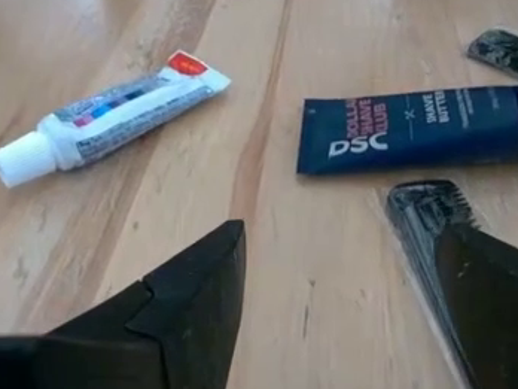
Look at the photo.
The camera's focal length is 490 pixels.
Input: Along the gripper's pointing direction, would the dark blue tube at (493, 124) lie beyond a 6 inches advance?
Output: No.
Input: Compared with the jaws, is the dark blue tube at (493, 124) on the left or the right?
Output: Right.
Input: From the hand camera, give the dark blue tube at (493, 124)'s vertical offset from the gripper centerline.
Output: 0.2 inches up.
